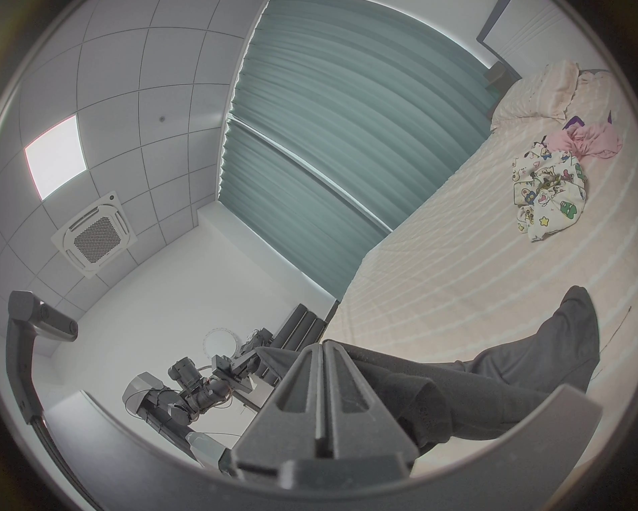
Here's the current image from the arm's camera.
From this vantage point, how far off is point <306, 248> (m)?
It's about 2.57 metres away.
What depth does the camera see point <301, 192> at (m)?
Estimated at 2.06 metres.
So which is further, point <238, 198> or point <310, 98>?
That's point <238, 198>.
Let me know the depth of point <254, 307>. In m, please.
Roughly 2.56 metres.
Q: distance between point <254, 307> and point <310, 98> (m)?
approx 2.80 metres
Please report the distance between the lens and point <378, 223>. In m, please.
1.81 metres, roughly.
